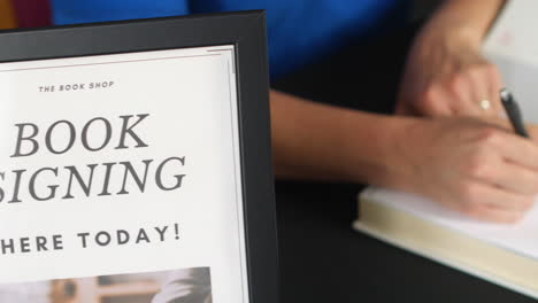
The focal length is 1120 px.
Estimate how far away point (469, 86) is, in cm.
122.7
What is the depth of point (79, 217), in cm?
84.1
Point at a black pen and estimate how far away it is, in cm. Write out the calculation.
Location: (513, 113)
Edge pixels: (502, 88), (524, 137)
Size in the image = sqrt((524 - 502)^2 + (137 - 88)^2) = 54 px
True size: about 5.0 cm
Distance = focal length * true size / size in the image = 1120 * 5.0 / 54 = 103.7 cm
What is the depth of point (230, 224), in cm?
84.9
